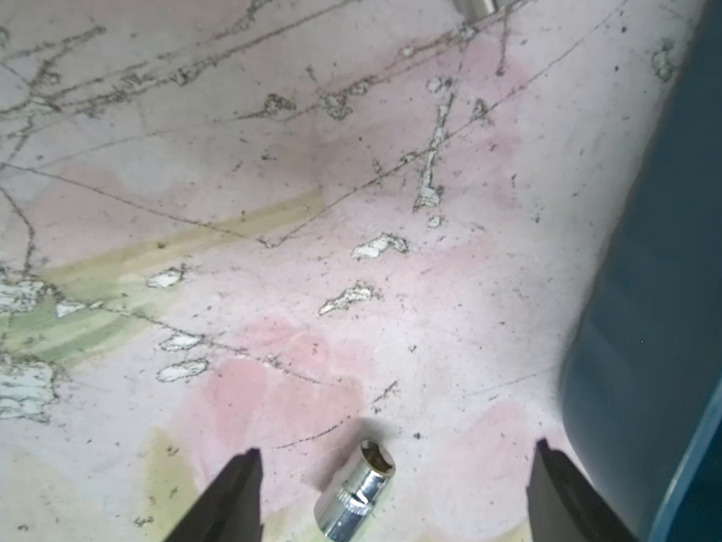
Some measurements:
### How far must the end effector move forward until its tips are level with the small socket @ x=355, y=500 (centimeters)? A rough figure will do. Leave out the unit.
4

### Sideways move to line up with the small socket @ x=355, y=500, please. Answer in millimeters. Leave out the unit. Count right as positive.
-15

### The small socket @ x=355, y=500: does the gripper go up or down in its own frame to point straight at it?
down

